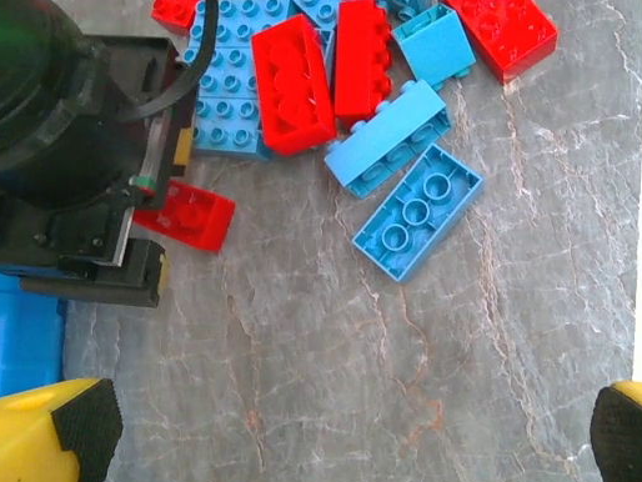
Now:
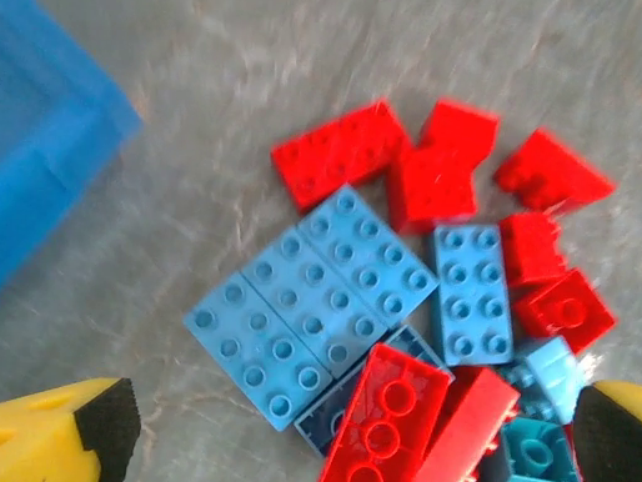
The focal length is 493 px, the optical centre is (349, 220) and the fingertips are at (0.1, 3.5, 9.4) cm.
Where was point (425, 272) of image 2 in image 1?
out of view
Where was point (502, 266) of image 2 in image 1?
out of view
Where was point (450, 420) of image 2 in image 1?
[337, 46]
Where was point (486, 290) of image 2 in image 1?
out of view
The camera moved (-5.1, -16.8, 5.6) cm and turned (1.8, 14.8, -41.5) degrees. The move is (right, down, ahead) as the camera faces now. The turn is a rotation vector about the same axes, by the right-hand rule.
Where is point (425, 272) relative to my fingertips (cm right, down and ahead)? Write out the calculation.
Match in image 1: out of view, so can't triangulate
Estimated depth ≈ 22.2 cm
Right of the camera = (x − centre x) × depth / focal length = (425 − 349) × 22.2 / 493 = 3.4 cm
Down from the camera = (y − centre y) × depth / focal length = (272 − 220) × 22.2 / 493 = 2.3 cm
Offset = (right, down, depth) − fingertips = (3.4, 2.3, 22.2) − (0.1, 3.5, 9.4) = (3.3, -1.2, 12.8) cm
Between the fingers? no
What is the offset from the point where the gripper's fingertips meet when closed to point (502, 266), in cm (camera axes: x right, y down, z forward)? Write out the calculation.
Match in image 1: out of view, so can't triangulate
Estimated depth ≈ 23.0 cm
Right of the camera = (x − centre x) × depth / focal length = (502 − 349) × 23.0 / 493 = 7.1 cm
Down from the camera = (y − centre y) × depth / focal length = (266 − 220) × 23.0 / 493 = 2.1 cm
Offset = (right, down, depth) − fingertips = (7.1, 2.1, 23.0) − (0.1, 3.5, 9.4) = (7.0, -1.4, 13.6) cm
Between the fingers? no
